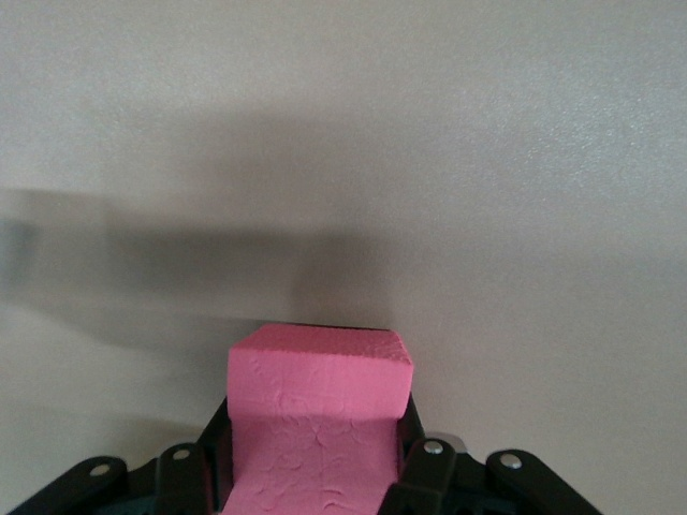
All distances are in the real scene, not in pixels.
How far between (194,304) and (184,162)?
2.65 inches

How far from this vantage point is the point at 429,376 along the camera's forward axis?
0.194 meters

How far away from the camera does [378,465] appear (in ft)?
0.440

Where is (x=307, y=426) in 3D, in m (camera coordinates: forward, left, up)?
(0.135, 0.013, -0.054)

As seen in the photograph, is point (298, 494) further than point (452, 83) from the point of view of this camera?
No

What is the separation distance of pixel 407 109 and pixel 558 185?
71mm

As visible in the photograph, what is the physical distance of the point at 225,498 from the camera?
0.129 metres

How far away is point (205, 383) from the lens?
0.682ft

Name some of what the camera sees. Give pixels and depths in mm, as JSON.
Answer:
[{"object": "red block", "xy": [319, 376], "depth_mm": 134}]

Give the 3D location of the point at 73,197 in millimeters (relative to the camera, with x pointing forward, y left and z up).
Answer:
(200, 133, 30)

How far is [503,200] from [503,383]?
0.275 ft

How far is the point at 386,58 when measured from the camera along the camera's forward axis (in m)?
0.174

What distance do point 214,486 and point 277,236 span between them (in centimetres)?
10.5

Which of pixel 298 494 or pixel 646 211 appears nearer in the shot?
pixel 298 494

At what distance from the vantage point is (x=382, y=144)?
0.179 m

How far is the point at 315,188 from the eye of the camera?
186 mm

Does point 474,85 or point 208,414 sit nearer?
point 474,85

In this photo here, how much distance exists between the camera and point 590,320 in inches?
7.14
